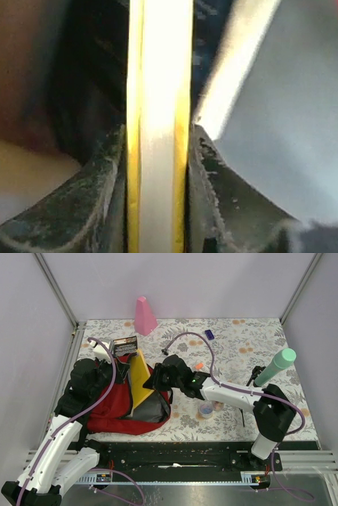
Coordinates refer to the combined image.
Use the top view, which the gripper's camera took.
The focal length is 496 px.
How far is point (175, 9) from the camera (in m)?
0.10
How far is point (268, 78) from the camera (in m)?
0.30
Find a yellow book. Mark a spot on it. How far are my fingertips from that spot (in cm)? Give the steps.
Where the fingertips would meet: at (158, 136), depth ≈ 14.9 cm
Yellow book: at (164, 2), depth ≈ 10.3 cm
Forward = object depth - fingertip depth = 10.3 - 14.9 = -4.6 cm
Right of the fingertips ≈ 0.1 cm
Down from the fingertips ≈ -3.3 cm
Straight-line distance = sqrt(forward^2 + right^2 + down^2) = sqrt((-4.6)^2 + 0.1^2 + (-3.3)^2) = 5.7 cm
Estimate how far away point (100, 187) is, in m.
0.10
